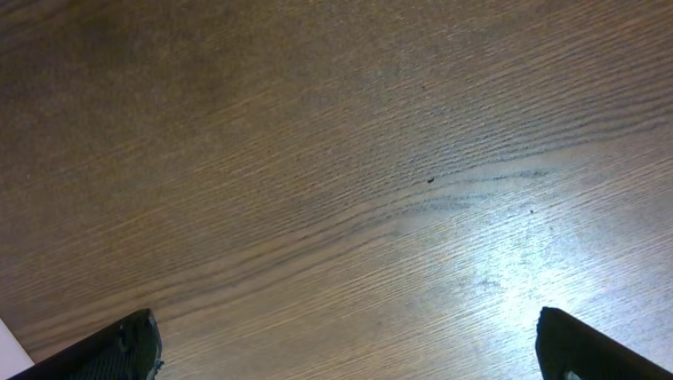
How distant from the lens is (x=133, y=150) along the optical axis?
0.648 feet

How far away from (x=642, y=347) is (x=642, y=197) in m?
0.117

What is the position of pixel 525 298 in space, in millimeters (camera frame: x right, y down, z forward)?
(125, 71, 242)

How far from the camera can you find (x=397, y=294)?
23.4cm

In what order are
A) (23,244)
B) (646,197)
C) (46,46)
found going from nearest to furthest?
1. (46,46)
2. (23,244)
3. (646,197)

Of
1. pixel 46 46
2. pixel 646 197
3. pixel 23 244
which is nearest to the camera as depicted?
pixel 46 46

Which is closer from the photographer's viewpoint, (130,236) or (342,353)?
(130,236)

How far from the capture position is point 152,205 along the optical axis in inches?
8.12

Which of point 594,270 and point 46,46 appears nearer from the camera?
point 46,46

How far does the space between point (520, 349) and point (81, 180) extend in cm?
29.5

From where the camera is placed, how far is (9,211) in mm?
201

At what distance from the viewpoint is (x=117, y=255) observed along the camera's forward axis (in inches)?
8.37

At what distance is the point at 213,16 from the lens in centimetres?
18.3

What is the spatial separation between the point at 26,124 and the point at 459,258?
25.2cm

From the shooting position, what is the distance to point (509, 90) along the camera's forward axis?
0.205 metres

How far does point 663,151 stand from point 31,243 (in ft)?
1.226

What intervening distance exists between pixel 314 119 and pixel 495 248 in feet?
0.450

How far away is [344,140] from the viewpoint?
0.673 ft

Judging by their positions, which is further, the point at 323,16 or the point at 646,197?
the point at 646,197

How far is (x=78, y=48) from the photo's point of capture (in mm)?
183

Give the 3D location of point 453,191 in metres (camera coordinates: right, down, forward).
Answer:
(0.069, 0.001, 0.218)

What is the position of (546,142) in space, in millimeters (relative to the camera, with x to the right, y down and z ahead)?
(122, -28, 214)

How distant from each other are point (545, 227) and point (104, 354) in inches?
9.29
